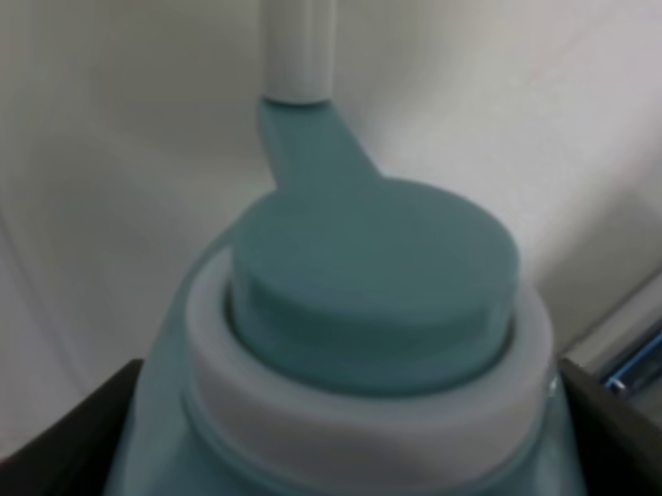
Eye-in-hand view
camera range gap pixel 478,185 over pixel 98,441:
0.076 m
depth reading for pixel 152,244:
0.190 m
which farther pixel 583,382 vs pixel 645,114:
pixel 645,114
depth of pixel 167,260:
0.192 m
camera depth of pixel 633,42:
0.159 m
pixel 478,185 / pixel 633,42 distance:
0.052 m
